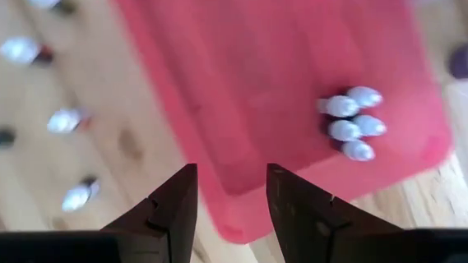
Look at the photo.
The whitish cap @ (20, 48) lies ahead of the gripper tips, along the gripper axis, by 5.0 inches.
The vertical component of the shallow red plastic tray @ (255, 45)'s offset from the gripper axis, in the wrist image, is 1.6 inches up.
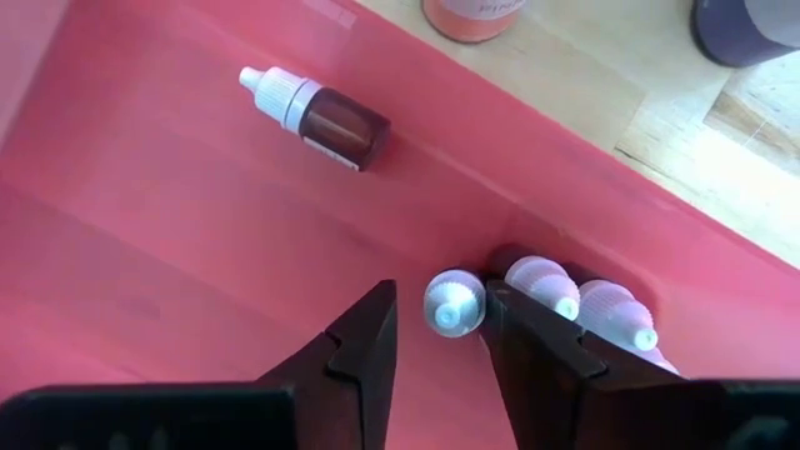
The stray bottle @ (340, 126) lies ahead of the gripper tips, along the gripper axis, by 1.2 inches.
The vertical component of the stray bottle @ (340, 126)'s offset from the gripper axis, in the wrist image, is 1.6 inches up.
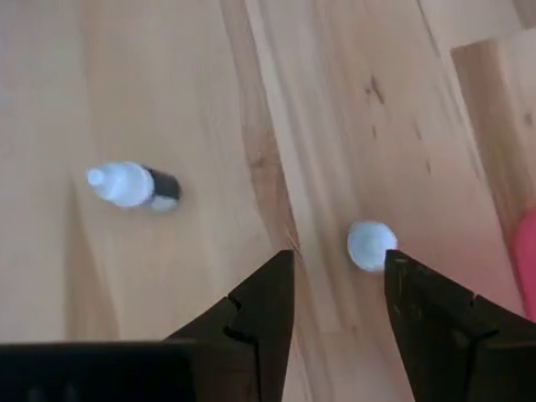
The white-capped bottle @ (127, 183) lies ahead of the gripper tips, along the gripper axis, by 1.3 inches.
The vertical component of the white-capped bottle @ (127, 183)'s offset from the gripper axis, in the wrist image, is 0.6 inches up.
